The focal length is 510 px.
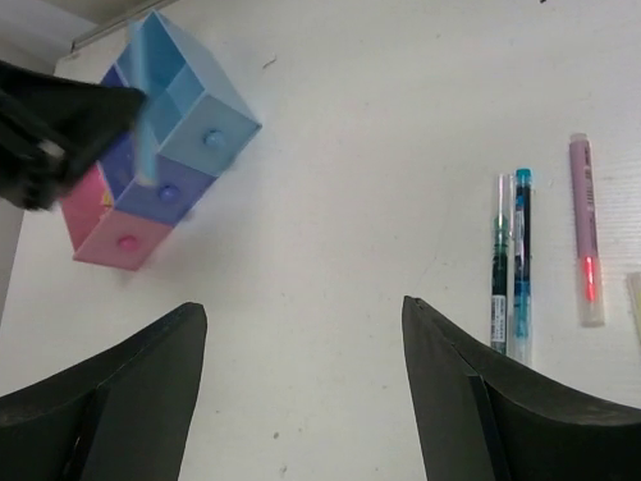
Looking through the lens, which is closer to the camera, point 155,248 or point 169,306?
point 169,306

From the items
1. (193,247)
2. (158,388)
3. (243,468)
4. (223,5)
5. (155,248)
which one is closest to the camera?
(158,388)

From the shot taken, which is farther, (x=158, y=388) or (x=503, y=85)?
(x=503, y=85)

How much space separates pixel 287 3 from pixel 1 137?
34.2 cm

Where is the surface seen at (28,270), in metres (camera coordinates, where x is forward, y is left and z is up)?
(0.712, 0.414, -0.043)

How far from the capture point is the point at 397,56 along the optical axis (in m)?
0.425

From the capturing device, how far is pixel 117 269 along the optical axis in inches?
23.14

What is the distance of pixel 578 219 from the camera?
0.308 metres

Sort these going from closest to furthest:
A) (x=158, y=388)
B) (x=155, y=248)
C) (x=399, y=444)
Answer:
(x=158, y=388) < (x=399, y=444) < (x=155, y=248)

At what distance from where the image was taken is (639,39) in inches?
12.58

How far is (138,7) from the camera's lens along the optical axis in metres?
0.715

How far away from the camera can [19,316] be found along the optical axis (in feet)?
2.282

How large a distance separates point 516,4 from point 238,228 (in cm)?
29.9

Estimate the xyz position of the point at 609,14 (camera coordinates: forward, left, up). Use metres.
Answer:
(0.333, -0.192, 0.150)

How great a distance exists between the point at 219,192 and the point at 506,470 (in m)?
0.472

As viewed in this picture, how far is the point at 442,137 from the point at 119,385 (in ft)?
1.111

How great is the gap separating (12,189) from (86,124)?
0.060 metres

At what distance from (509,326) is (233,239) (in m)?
0.269

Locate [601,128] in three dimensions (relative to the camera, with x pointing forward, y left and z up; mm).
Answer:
(320, -179, 71)

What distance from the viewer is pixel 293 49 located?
500mm

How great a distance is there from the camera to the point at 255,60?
0.530m

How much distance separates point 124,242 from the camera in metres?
0.521

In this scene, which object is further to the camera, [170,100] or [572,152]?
[170,100]
